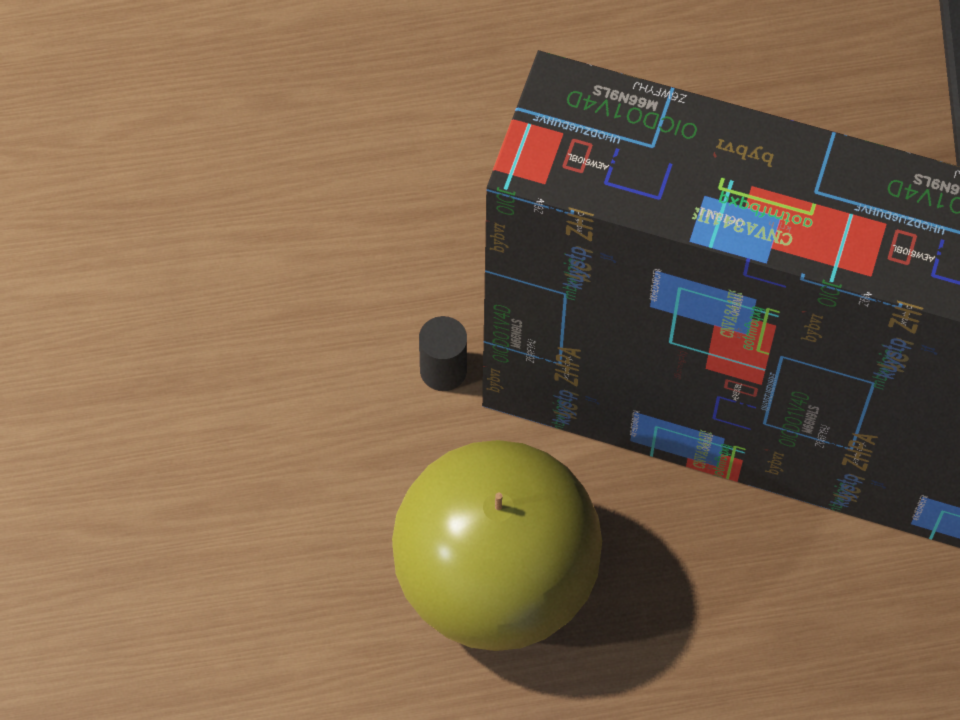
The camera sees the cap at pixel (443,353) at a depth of 965 mm.
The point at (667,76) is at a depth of 1057 mm.
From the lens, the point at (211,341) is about 999 mm away.
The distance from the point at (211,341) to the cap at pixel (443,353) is 100 mm.
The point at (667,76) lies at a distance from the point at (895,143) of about 100 mm.
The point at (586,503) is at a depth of 909 mm.
